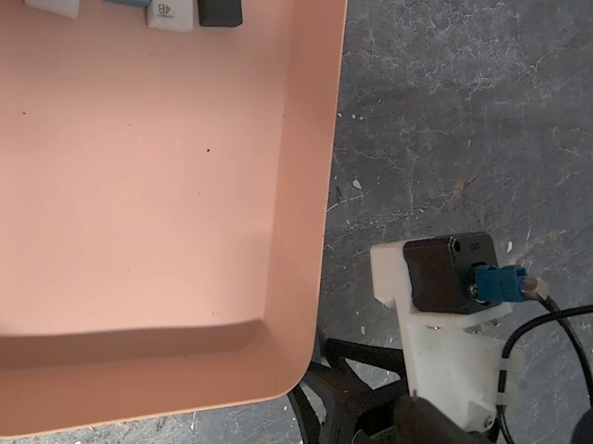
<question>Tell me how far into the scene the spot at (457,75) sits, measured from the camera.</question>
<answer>15.0 inches.</answer>
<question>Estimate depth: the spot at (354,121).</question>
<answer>12.2 inches.</answer>
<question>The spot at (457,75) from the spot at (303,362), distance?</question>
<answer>10.4 inches.</answer>
